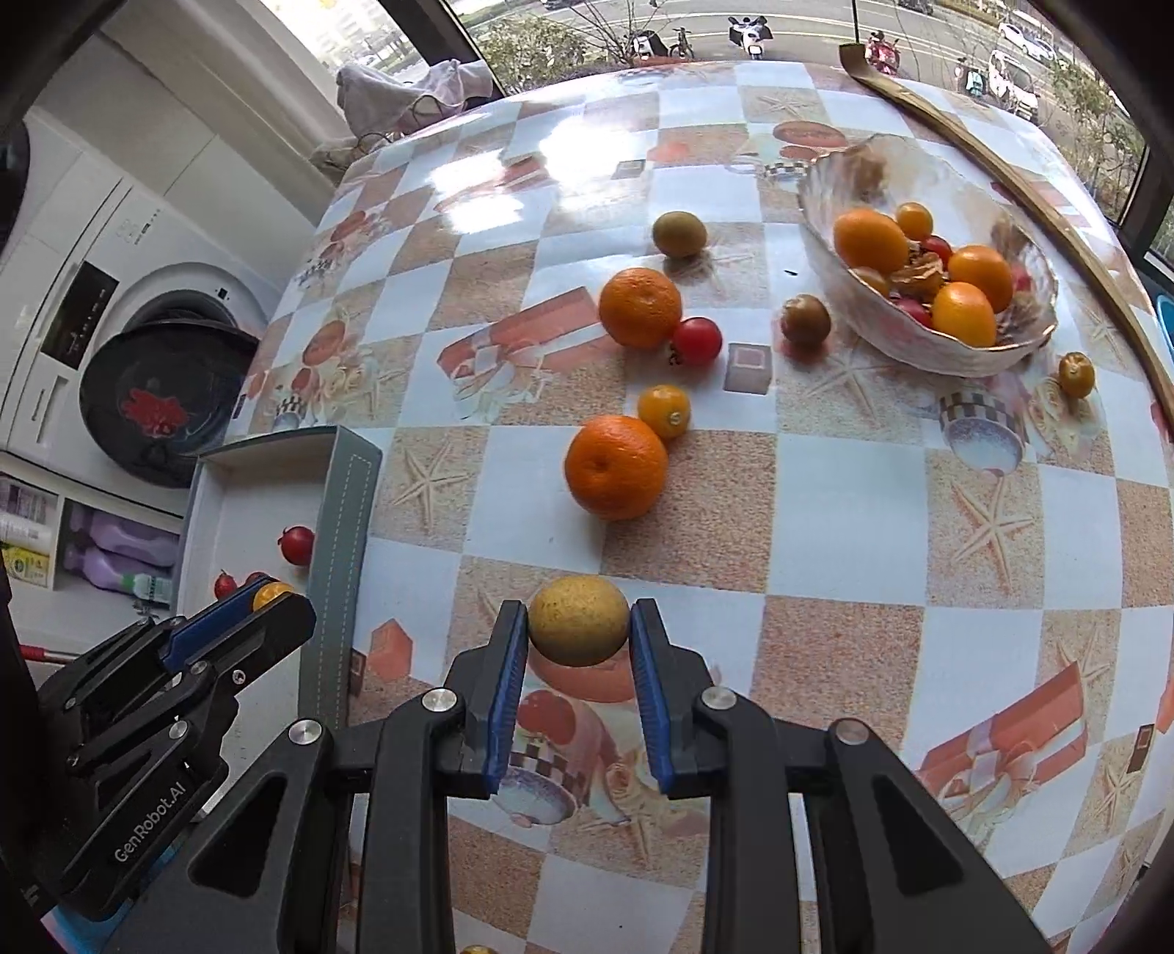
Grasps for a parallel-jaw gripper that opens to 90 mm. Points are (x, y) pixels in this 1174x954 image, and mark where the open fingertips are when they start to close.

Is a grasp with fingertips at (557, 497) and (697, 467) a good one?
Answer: Yes

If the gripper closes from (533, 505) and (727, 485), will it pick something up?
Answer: Yes

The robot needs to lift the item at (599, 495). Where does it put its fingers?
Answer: [[566, 526], [684, 430]]

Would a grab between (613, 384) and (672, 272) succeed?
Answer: Yes

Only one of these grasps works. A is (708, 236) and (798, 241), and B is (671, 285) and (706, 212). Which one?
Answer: B

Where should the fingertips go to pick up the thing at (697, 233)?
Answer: [[630, 238], [738, 255]]

